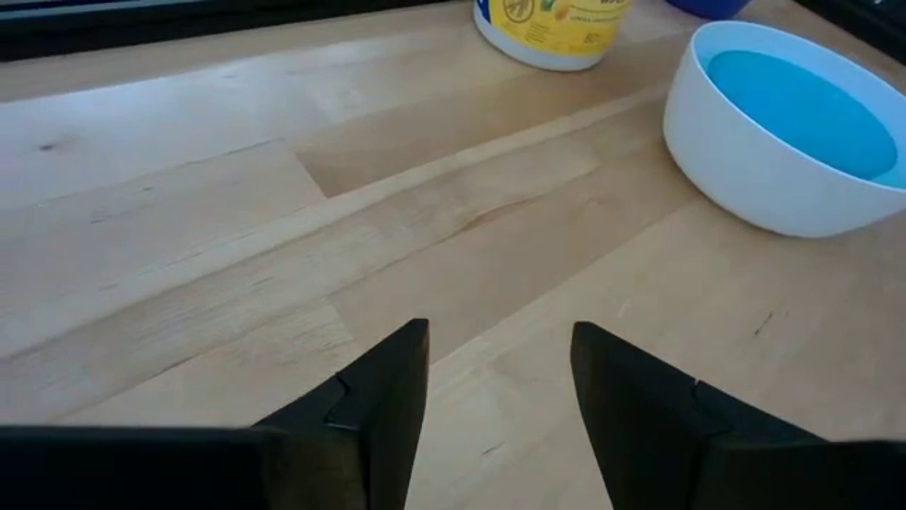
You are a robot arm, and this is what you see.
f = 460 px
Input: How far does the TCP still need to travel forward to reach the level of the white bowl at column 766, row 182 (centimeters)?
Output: 13.9 centimeters.
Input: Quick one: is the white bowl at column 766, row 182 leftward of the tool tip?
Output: No.
